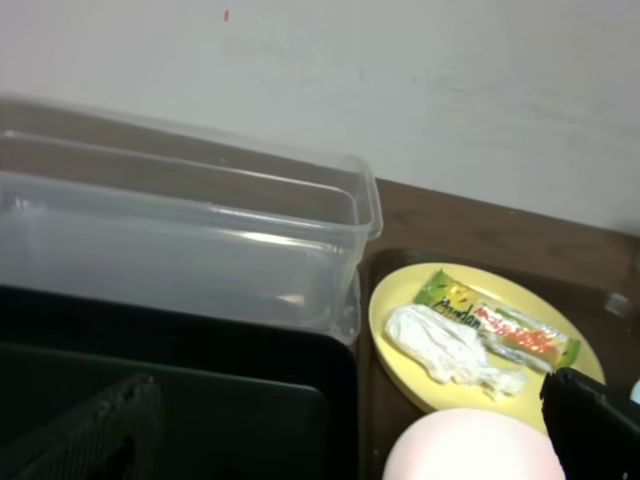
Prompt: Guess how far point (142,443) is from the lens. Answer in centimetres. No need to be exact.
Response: Around 9 cm.

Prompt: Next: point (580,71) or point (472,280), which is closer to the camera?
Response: Point (472,280).

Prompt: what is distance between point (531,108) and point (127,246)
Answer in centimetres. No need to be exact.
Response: Around 49 cm.

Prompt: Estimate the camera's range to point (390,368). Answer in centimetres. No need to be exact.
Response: Around 29 cm.

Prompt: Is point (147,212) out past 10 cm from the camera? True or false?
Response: True.

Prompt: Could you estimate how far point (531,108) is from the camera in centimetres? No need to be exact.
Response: Around 53 cm.

